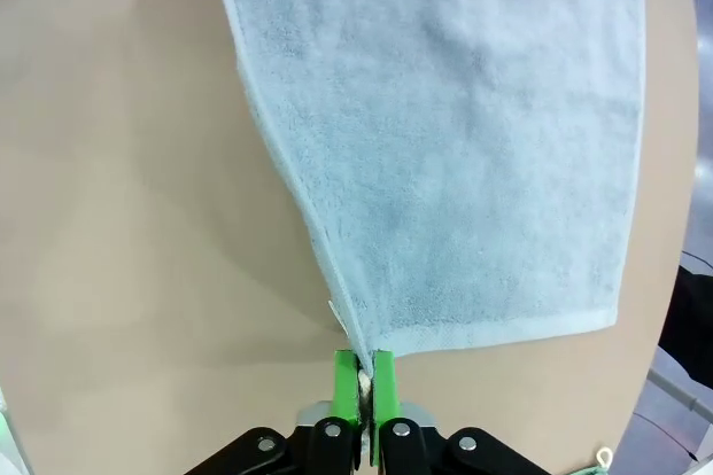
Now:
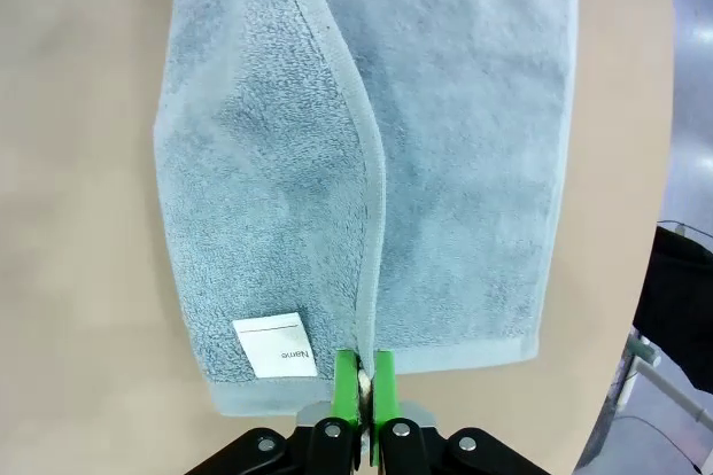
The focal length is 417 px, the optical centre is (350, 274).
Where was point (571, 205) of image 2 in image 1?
[639, 208]
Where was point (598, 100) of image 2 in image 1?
[655, 131]
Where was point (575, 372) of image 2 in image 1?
[636, 338]
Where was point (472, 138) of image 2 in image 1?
[586, 158]
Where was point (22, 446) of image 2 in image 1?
[156, 452]
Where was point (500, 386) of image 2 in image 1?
[590, 349]
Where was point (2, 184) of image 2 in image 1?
[193, 167]
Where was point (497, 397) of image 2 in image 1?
[587, 359]
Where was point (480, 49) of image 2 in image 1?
[591, 93]
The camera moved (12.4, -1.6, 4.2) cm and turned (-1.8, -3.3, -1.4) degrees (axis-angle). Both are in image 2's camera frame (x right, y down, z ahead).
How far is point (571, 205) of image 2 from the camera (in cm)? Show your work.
In image 1: (639, 208)
Lens distortion: too large to triangulate
Depth by eye ≈ 23.2 cm
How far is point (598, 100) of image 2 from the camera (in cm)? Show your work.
In image 1: (655, 131)
Lens distortion: too large to triangulate
Depth by eye ≈ 21.2 cm
